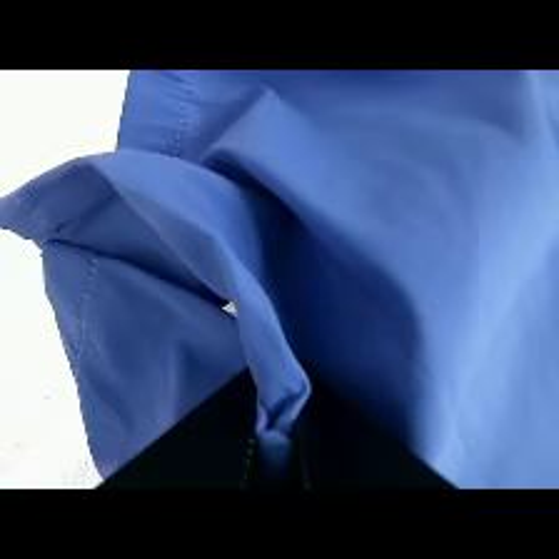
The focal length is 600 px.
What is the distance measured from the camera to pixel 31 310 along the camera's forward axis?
200 mm

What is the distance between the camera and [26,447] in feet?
0.697

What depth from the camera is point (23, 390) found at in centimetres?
20.6

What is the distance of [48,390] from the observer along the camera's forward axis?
0.211 metres

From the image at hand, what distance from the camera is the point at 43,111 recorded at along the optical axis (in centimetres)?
18.5

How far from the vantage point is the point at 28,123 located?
0.605 ft

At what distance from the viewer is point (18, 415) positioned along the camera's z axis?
208 mm

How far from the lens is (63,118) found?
189 mm

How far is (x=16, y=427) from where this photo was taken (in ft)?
0.684

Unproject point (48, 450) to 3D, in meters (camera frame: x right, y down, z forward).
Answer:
(-0.077, 0.058, 0.217)
